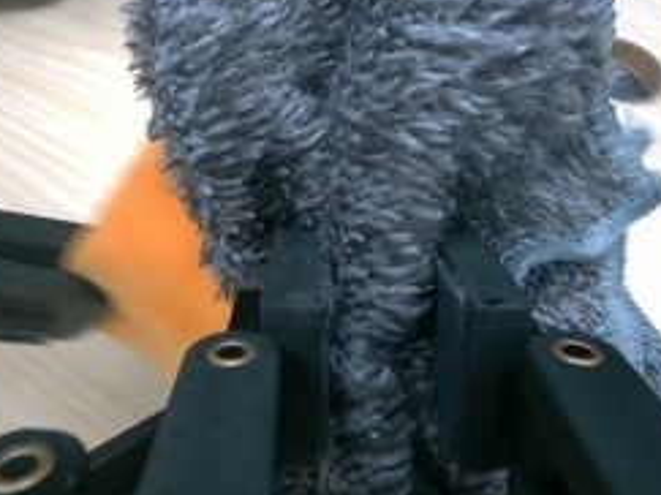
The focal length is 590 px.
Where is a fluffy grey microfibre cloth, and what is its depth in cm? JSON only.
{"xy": [371, 33], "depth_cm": 8.6}
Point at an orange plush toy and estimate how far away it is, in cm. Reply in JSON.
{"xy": [156, 281], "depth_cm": 12.3}
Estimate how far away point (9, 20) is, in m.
0.325
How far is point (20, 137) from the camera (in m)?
0.285
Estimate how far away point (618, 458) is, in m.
0.053
